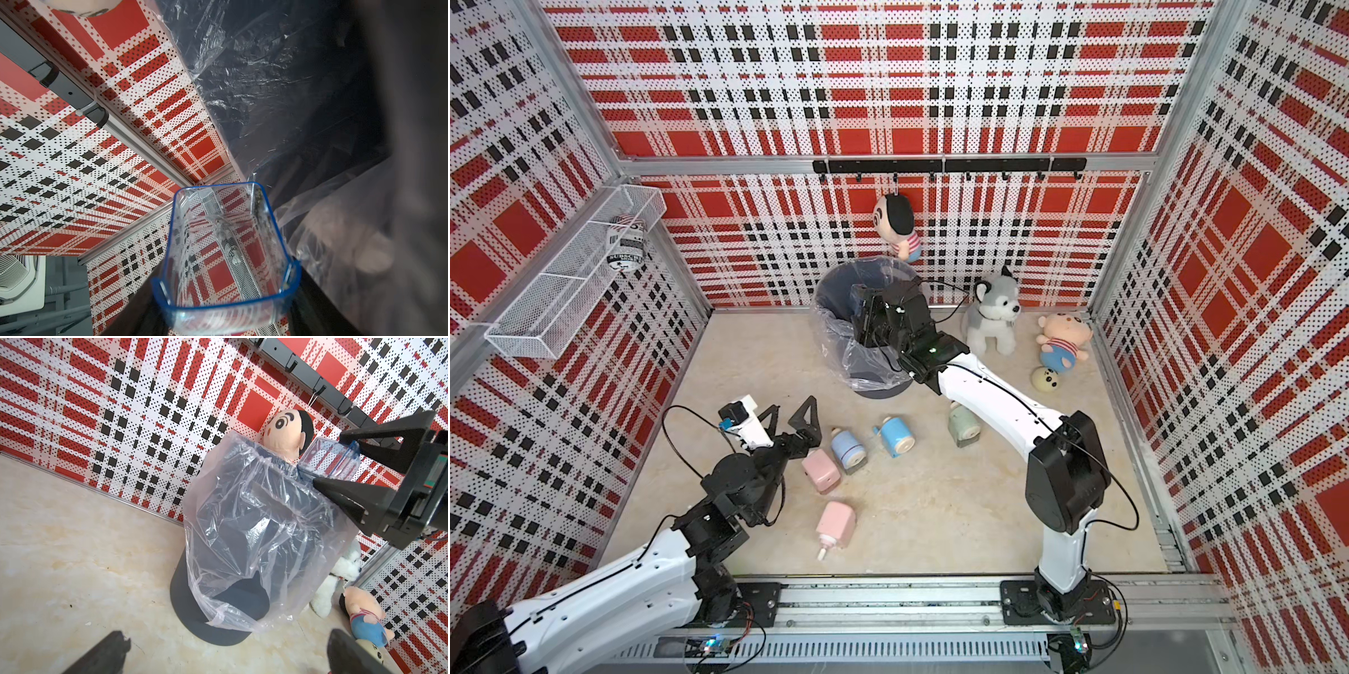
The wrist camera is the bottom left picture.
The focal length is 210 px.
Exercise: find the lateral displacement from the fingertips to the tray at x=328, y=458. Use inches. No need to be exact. Roughly 5 in right for the tray at x=328, y=458.
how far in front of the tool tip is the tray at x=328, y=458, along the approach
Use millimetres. I'd say 181 mm.
